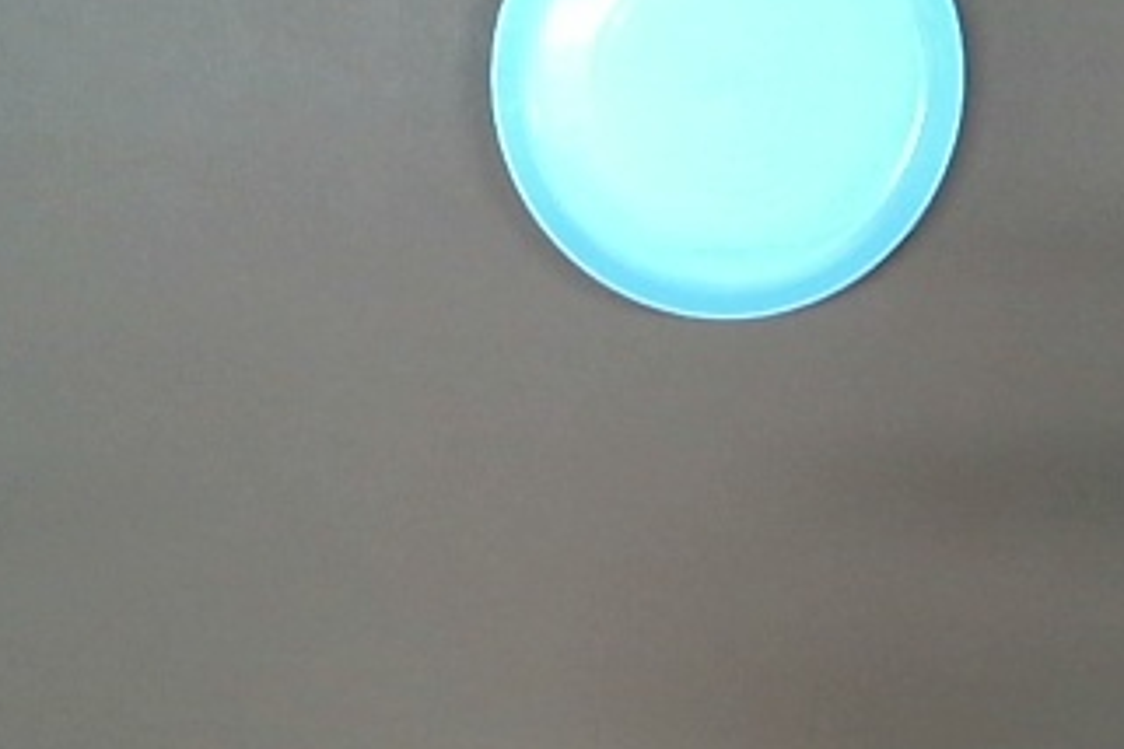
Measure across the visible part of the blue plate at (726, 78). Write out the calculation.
Actual size ≈ 18.8 cm
Edge pixels: (488, 77), (964, 77)
Size in pixels = 964 - 488 = 476 px
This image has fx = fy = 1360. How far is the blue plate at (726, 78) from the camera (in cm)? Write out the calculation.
Depth = focal length * actual size / size in pixels = 1360 * 18.8 / 476 = 53.7 cm
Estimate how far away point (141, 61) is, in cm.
55.4
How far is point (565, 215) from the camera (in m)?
0.56
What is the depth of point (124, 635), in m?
0.61
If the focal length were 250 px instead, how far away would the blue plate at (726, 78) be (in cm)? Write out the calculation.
Depth = focal length * actual size / size in pixels = 250 * 18.8 / 476 = 9.9 cm
